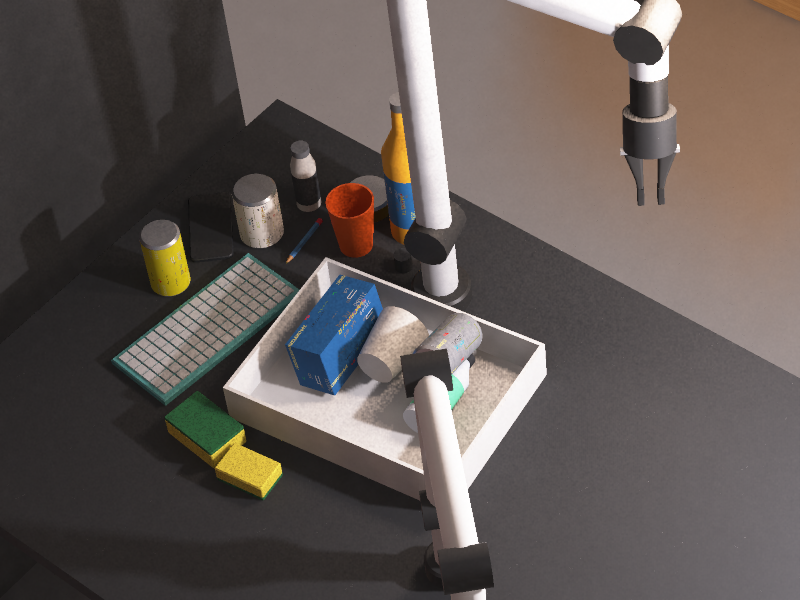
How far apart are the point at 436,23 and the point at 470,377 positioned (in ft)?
5.764

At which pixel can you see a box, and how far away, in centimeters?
(334, 334), 360.4 centimeters

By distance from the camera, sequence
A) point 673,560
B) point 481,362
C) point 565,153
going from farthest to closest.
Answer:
point 565,153
point 481,362
point 673,560

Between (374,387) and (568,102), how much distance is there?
1.554m

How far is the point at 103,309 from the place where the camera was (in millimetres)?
3818

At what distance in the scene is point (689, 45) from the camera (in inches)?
202.15

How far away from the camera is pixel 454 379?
3590mm

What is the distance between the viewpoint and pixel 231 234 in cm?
389.3

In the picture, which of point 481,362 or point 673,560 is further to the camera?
point 481,362

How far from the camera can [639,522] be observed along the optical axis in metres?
3.455

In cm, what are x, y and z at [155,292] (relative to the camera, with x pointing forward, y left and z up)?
(382.7, 40.1, 1.2)

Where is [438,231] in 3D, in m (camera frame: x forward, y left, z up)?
(3.610, -0.059, 0.106)

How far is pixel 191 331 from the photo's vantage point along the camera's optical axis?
147.70 inches

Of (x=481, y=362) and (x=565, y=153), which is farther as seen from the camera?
(x=565, y=153)

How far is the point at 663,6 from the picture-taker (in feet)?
10.633

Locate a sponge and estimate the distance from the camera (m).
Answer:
[248,471], 3.539 m

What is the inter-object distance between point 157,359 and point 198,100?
1.966 feet

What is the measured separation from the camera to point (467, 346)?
140.37 inches

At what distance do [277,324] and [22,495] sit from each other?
0.475 meters
